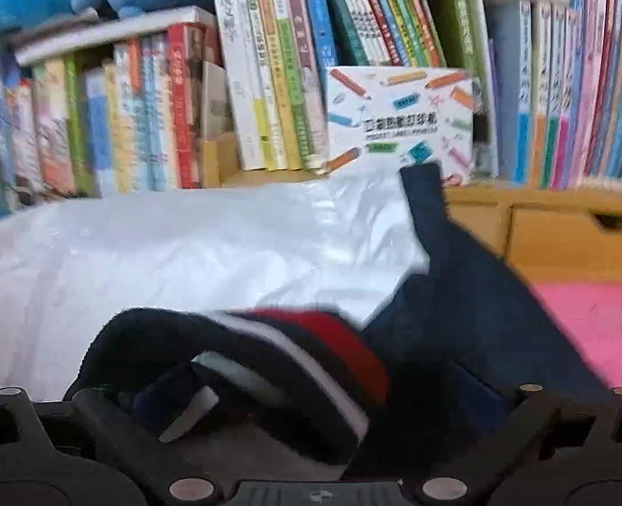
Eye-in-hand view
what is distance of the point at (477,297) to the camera 18.1 centimeters
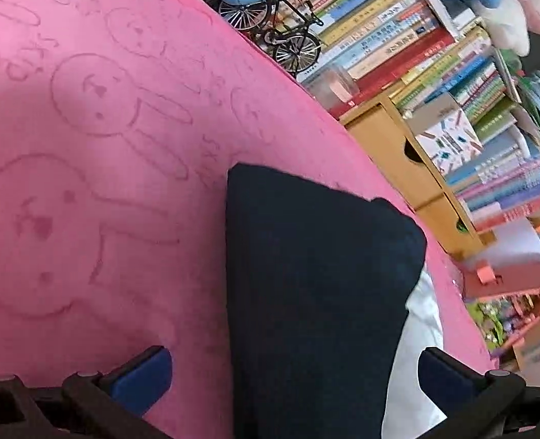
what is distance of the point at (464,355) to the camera 52.0 centimeters
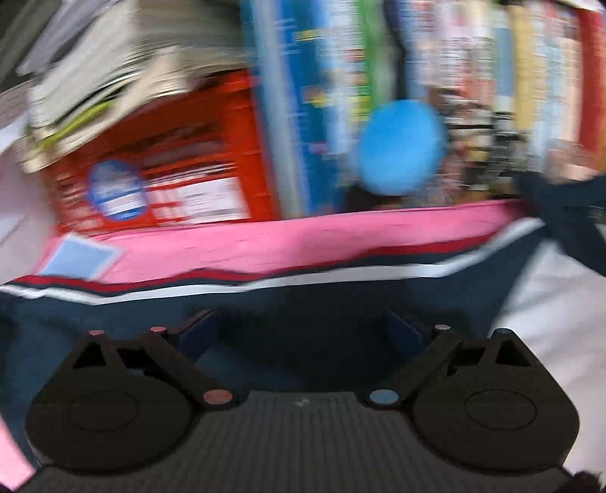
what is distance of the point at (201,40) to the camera 16.5 centimeters
